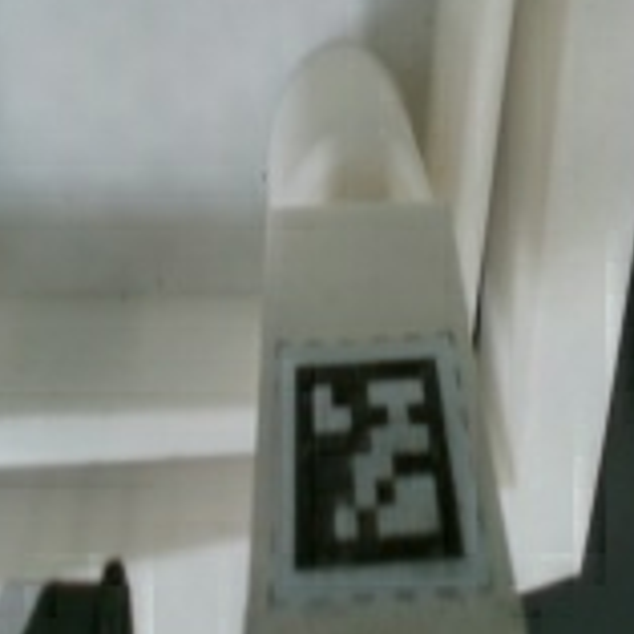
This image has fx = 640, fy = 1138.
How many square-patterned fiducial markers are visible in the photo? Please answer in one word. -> One
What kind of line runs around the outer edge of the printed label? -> A dashed line runs around the outer edge of the label.
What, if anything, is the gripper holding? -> The gripper does not appear to be holding anything.
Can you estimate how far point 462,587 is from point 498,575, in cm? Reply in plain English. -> The 3D distance between point 498,575 and point 462,587 comes to 0.4 centimeters.
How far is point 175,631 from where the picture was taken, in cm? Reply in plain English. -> From where the picture was taken, point 175,631 is about 14.5 centimeters away.
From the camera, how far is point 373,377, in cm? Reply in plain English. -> Relative to the camera, point 373,377 sits at a depth of 8.7 centimeters.
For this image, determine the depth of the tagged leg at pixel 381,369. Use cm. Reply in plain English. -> The depth of the tagged leg at pixel 381,369 is 8.8 centimeters.
